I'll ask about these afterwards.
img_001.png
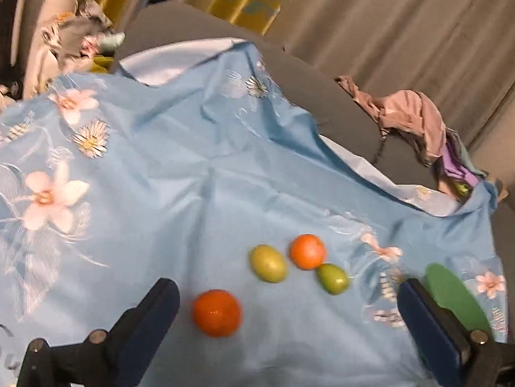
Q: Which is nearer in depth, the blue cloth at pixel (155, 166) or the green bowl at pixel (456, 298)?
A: The blue cloth.
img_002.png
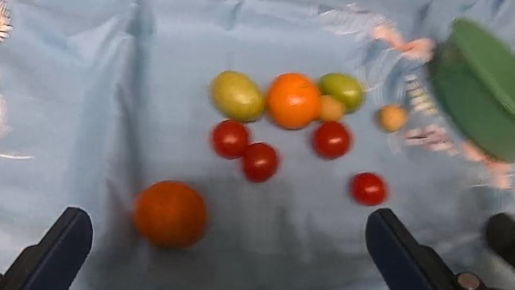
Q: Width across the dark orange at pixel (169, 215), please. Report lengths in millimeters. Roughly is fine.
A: 42 millimetres.
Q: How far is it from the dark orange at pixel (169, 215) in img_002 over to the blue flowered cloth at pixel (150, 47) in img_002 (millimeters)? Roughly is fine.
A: 183 millimetres.
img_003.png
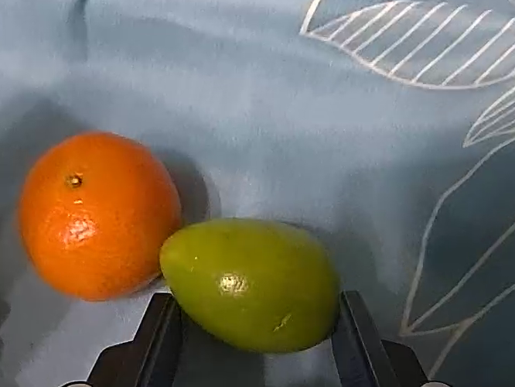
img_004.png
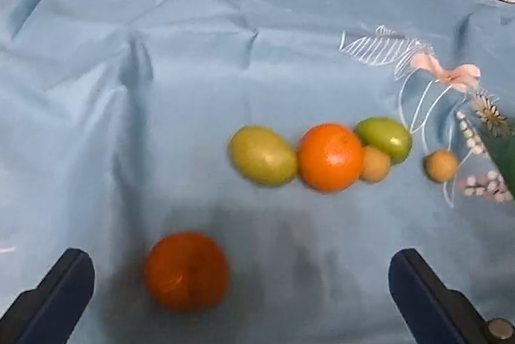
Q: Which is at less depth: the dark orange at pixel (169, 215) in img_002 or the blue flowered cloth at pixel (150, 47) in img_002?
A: The dark orange.
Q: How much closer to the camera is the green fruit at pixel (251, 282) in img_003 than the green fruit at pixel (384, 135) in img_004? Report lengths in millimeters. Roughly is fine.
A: 149 millimetres.
